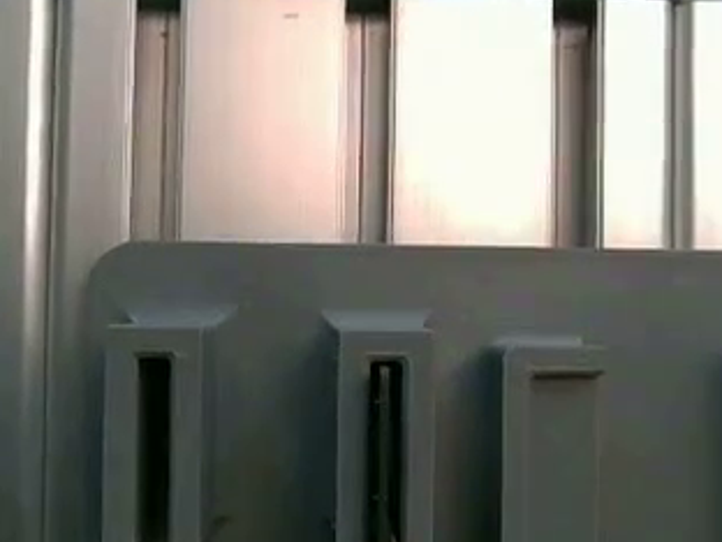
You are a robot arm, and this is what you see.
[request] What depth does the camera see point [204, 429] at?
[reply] 0.150m
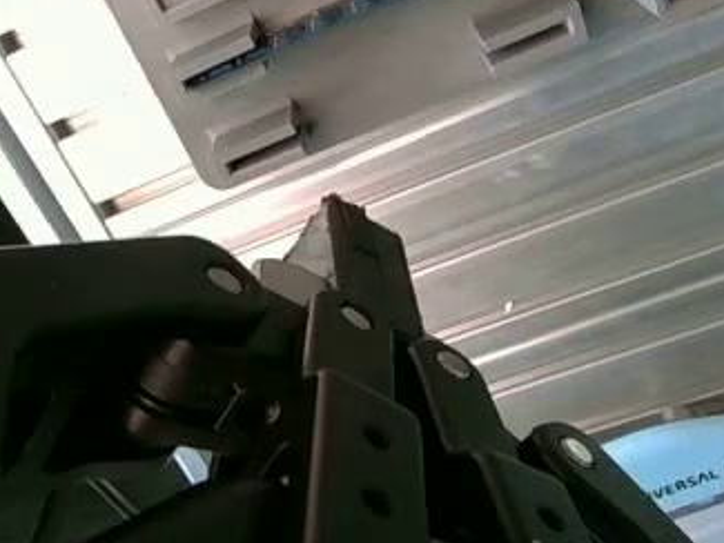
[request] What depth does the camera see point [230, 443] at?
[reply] 0.113m
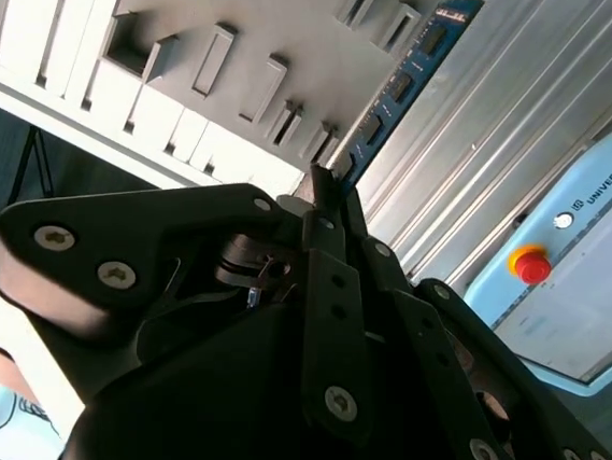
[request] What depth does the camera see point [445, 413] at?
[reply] 0.074m
